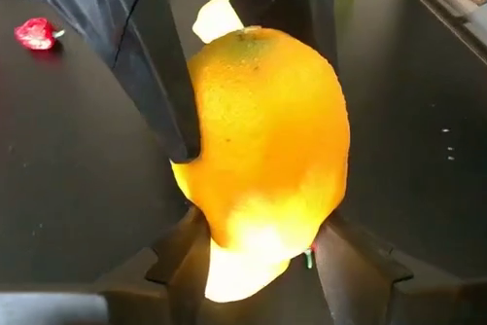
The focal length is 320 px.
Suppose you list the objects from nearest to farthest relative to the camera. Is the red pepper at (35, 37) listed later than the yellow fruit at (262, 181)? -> yes
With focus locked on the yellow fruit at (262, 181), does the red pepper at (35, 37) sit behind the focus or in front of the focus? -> behind the focus
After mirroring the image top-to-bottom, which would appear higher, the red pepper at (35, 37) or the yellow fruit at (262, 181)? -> the yellow fruit
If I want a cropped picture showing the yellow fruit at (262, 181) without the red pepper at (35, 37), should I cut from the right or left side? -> left
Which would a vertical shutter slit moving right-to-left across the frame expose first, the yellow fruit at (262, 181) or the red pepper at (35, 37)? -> the yellow fruit
